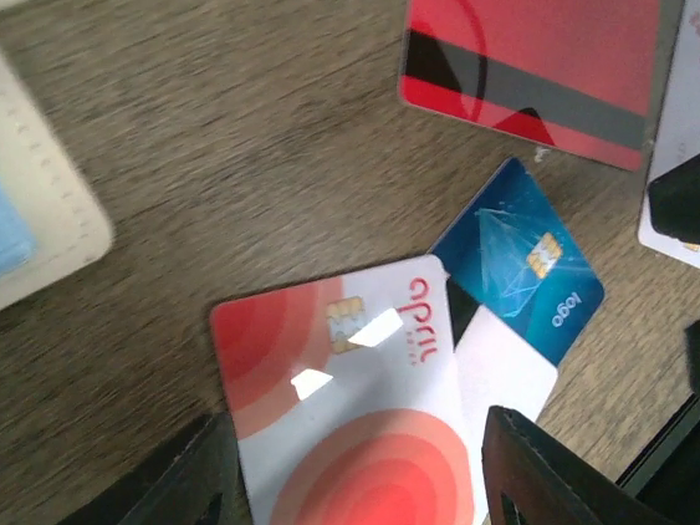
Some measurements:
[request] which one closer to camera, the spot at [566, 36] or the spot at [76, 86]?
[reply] the spot at [76, 86]
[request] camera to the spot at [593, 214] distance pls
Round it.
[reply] about 0.14 m
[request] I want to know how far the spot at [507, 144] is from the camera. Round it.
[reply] about 0.12 m
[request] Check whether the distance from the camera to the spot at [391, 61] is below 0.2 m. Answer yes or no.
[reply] yes
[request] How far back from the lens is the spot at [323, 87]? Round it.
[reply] about 0.10 m
